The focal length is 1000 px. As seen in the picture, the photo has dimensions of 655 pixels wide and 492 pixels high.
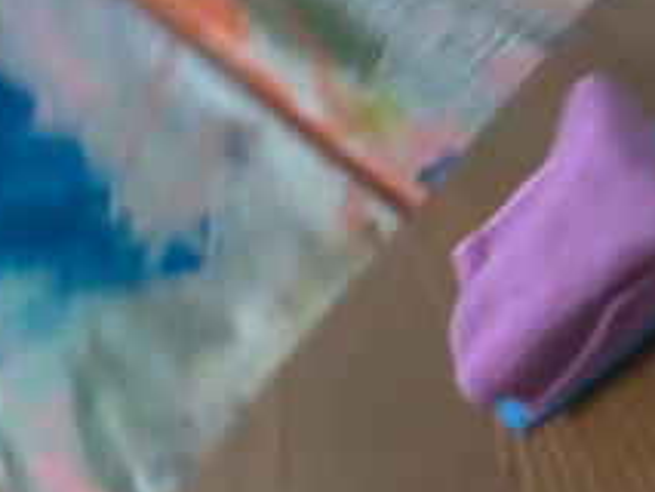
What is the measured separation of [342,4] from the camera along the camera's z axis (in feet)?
3.85

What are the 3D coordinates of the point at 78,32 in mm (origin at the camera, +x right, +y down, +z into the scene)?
(-290, -246, 1173)

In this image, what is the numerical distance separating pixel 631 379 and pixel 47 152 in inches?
35.07

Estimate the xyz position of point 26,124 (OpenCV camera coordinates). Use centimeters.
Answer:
(-36.4, -14.5, 120.8)

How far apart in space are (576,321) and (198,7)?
31.05 inches

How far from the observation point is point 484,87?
1215mm

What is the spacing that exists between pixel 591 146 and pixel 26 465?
1.09 m

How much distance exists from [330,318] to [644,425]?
0.55m

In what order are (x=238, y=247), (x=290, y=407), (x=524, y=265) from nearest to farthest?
(x=524, y=265) → (x=290, y=407) → (x=238, y=247)

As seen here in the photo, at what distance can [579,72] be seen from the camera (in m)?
0.85

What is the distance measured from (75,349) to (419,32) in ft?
1.98

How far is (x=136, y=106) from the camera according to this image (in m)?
1.21

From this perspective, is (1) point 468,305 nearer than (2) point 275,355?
Yes

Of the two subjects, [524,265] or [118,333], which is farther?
[118,333]

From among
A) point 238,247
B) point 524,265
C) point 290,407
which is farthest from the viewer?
point 238,247

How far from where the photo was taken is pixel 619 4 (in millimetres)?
876

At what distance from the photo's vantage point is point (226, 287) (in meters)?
1.30

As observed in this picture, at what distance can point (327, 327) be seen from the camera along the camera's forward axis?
0.99 metres

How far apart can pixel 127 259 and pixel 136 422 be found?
0.804ft

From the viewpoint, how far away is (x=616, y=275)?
477mm

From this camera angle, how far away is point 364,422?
76.1 cm

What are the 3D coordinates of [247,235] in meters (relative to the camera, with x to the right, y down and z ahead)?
(-0.103, -0.012, 1.277)

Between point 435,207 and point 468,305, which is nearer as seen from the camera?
point 468,305
